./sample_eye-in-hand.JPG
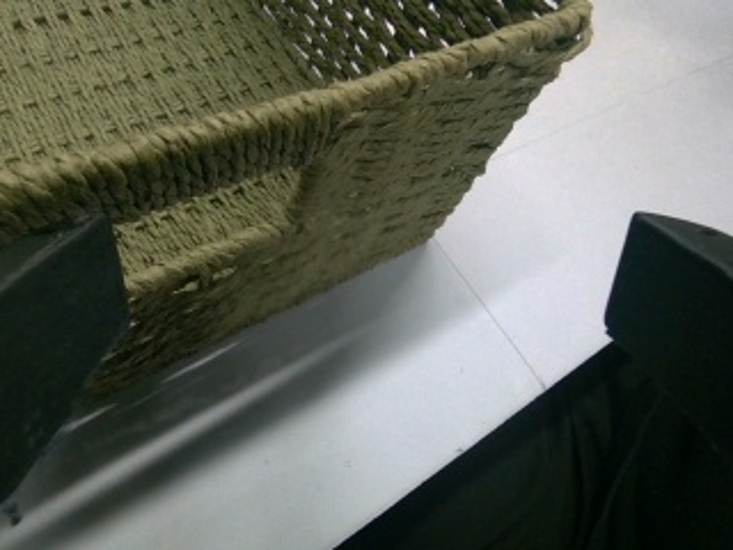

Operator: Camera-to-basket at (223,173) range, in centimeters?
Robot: About 9.3 cm
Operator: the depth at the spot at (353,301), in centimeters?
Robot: About 20.5 cm
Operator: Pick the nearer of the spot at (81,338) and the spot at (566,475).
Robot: The spot at (81,338)
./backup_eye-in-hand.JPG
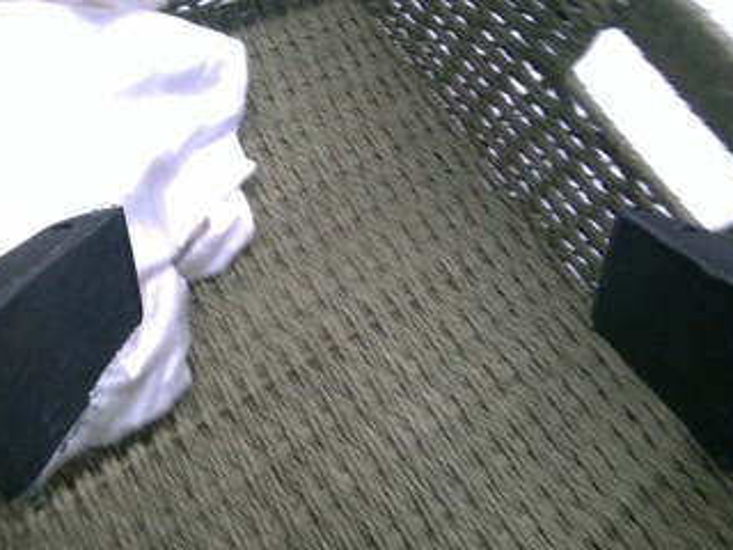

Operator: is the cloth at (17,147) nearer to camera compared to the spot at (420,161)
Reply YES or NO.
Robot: YES
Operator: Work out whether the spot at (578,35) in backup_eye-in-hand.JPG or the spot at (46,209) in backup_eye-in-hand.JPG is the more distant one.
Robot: The spot at (578,35) in backup_eye-in-hand.JPG
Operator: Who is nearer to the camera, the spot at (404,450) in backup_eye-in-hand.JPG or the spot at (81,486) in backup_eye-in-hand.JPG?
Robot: The spot at (81,486) in backup_eye-in-hand.JPG
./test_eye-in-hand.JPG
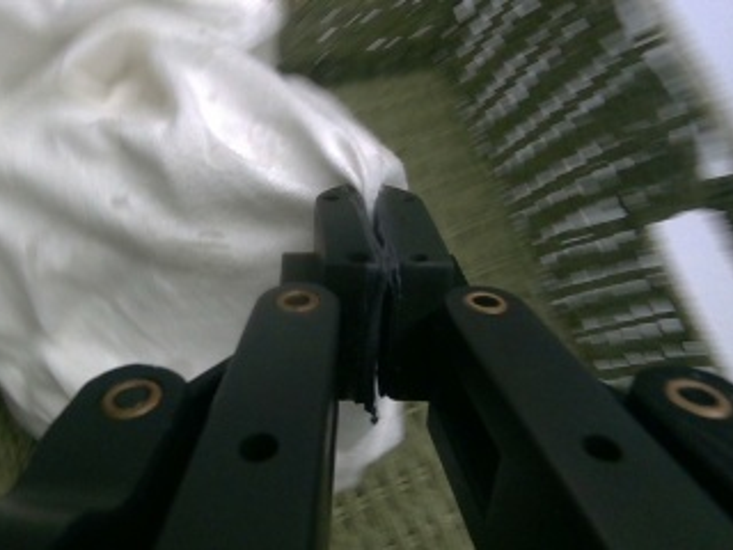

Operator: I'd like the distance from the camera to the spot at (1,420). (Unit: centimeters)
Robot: About 16.3 cm
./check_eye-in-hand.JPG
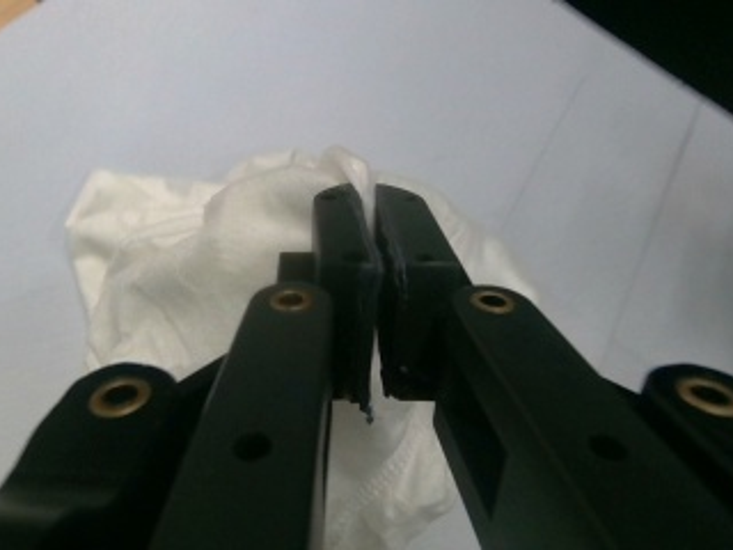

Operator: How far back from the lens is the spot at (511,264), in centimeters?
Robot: About 31.1 cm
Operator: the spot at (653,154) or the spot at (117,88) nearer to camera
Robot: The spot at (117,88)
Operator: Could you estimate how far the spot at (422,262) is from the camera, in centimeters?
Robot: About 9.0 cm
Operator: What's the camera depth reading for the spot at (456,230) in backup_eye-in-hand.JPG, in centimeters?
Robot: About 24.4 cm
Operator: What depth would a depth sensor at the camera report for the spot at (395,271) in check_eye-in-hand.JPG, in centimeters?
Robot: About 9.1 cm
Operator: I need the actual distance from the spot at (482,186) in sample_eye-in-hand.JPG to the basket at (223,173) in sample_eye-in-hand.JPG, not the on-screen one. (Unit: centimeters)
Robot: About 18.7 cm
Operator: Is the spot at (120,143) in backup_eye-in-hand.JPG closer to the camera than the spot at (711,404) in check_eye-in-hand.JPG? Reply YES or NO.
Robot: NO
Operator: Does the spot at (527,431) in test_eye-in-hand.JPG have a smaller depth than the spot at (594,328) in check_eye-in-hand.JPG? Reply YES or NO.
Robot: YES
